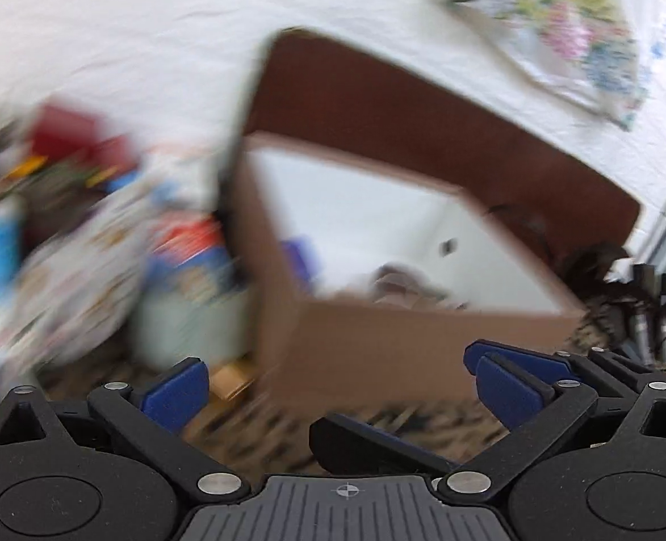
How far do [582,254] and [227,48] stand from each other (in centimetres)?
47.7

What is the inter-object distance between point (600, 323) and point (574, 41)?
49.6 cm

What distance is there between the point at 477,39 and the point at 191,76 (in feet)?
1.176

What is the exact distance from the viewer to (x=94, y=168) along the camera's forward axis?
0.942ft

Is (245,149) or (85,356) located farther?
(245,149)

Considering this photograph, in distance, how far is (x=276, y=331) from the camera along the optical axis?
263 millimetres

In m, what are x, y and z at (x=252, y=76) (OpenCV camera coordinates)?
(-0.088, -0.209, 0.420)

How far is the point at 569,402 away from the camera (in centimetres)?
8.2

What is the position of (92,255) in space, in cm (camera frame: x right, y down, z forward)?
(-14.0, -0.8, 21.9)

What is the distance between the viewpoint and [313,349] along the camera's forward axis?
0.901ft

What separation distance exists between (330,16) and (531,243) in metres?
0.349

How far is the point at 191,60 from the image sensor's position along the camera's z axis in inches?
15.22

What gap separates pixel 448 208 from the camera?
1.883 ft

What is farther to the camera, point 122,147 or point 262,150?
point 262,150

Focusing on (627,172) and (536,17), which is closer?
(536,17)

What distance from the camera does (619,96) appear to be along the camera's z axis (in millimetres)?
528

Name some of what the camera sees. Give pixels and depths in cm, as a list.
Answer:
- cardboard box (413,338): 29.5 cm

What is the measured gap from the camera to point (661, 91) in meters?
0.631
